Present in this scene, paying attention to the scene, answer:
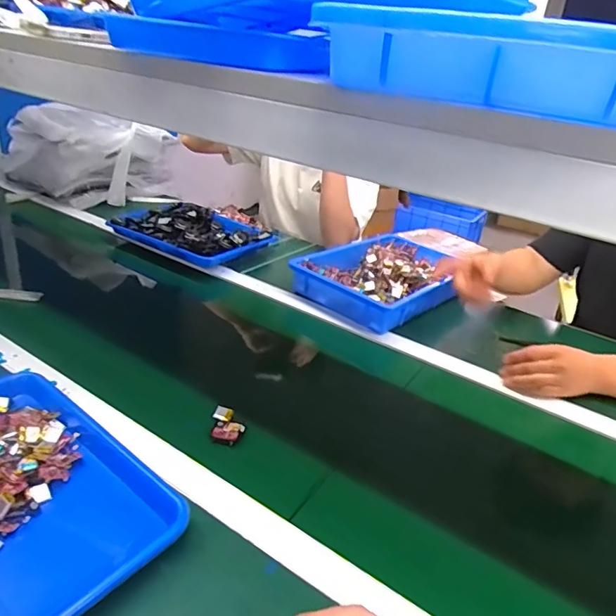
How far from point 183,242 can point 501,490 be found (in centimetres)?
93.2

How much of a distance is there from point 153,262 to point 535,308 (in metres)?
1.663

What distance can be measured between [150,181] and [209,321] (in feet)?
2.340

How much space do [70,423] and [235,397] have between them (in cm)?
156.5

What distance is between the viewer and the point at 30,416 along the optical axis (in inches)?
22.25

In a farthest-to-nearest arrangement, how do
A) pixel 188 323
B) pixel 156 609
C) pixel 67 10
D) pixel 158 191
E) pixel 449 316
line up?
pixel 188 323, pixel 158 191, pixel 449 316, pixel 67 10, pixel 156 609

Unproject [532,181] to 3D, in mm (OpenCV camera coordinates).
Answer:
(146, -82, 324)

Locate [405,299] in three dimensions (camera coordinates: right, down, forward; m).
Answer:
(0.171, -0.015, 0.872)

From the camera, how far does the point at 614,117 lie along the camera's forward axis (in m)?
0.251

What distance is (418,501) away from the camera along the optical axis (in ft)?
4.102

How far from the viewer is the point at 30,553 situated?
46.6 cm

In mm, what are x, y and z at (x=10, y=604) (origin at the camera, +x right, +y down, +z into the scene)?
(-264, 263, 441)

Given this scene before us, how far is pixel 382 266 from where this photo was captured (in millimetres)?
981

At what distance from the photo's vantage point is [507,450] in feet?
3.895

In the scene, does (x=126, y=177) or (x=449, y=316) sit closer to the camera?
(x=449, y=316)

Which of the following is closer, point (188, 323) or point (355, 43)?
point (355, 43)

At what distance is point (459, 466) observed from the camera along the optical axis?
1.230m

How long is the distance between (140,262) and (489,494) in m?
1.075

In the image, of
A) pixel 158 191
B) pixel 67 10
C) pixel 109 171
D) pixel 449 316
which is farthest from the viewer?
pixel 158 191

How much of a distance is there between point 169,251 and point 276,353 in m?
0.531

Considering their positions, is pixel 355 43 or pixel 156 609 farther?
pixel 156 609

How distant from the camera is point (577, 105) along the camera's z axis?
0.254 meters

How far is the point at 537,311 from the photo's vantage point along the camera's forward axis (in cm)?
221.0
